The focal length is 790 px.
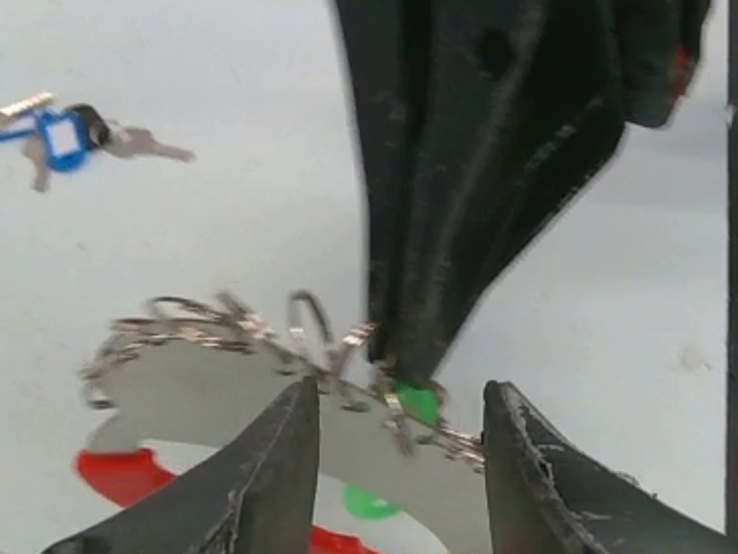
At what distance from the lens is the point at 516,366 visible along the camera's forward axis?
35.3 cm

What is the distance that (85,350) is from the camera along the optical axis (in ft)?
1.245

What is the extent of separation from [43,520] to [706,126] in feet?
1.321

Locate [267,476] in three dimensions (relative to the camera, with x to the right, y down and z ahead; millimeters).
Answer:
(-12, 25, 97)

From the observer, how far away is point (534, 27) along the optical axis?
0.452ft

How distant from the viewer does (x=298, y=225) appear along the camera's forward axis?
42.4cm

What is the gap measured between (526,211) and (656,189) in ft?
0.879

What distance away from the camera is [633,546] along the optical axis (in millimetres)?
73

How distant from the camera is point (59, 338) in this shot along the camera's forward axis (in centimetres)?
38.5

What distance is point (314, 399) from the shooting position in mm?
139

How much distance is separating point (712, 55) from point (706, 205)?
0.144 m

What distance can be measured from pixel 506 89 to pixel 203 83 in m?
0.399

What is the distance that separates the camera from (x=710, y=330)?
35.9cm

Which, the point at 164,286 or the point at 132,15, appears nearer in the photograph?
the point at 164,286

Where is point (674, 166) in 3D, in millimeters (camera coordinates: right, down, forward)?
(171, -61, 435)

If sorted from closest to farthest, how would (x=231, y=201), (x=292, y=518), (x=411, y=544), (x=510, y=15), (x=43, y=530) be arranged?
(x=292, y=518) → (x=510, y=15) → (x=411, y=544) → (x=43, y=530) → (x=231, y=201)

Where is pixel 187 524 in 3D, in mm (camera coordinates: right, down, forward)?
(-19, 26, 82)

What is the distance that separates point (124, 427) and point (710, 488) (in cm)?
23.4

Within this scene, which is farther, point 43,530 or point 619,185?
point 619,185

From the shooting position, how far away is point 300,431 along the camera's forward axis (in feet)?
0.400

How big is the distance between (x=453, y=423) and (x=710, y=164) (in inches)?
8.69

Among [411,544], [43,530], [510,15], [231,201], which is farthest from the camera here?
[231,201]

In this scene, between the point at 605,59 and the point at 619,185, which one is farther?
the point at 619,185
